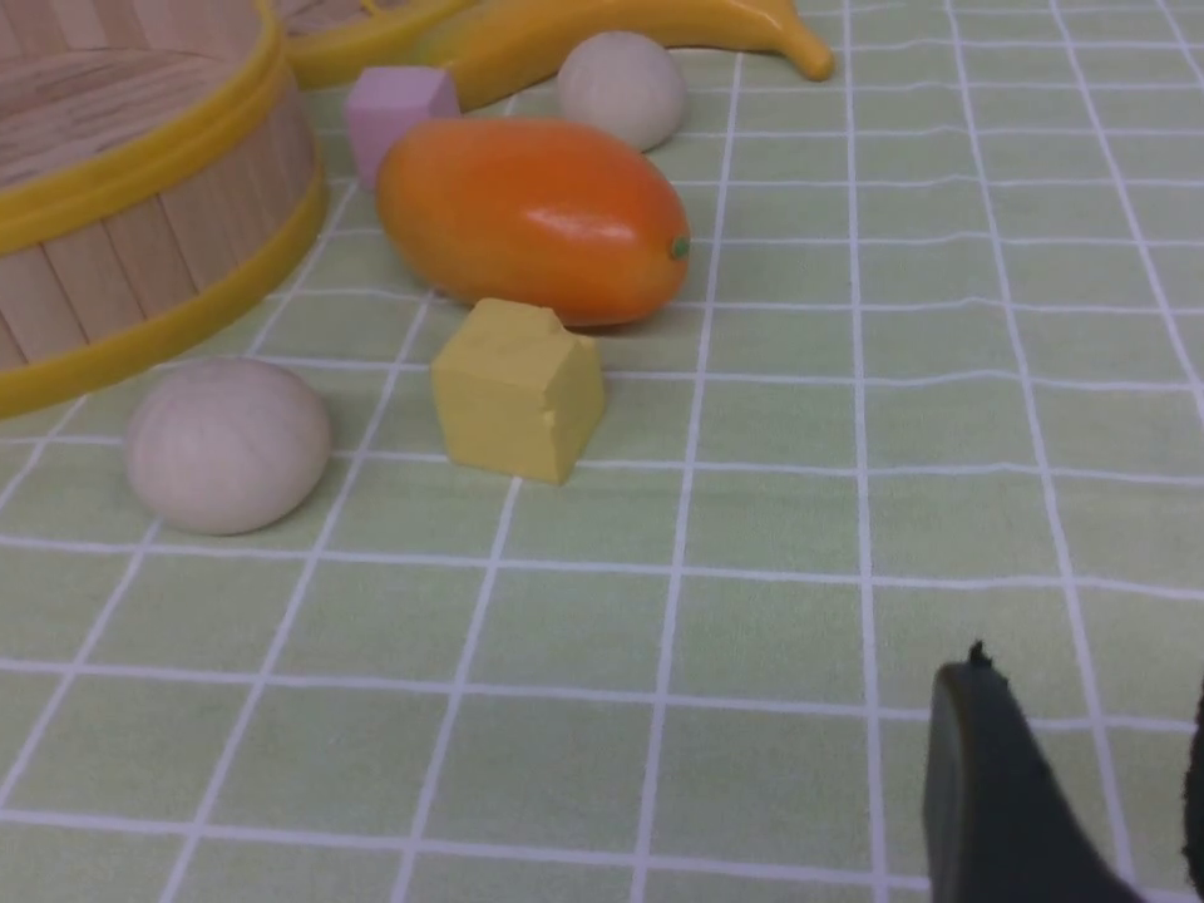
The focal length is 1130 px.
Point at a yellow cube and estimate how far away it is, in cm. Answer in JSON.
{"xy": [518, 374], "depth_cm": 30.0}
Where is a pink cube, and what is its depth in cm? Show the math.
Position in the image: (401, 95)
Opposite edges: (350, 145), (437, 69)
Size in pixels = sqrt((437 - 350)^2 + (145 - 69)^2) = 116 px
Real size: about 4.3 cm
Depth = focal length * real size / size in pixels = 1130 * 4.3 / 116 = 41.9 cm
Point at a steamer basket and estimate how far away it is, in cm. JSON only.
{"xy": [78, 179], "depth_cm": 33.0}
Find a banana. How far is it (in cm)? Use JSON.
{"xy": [502, 45], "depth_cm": 48.6}
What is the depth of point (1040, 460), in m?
0.313
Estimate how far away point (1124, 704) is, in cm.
25.6
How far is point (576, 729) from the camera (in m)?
0.260
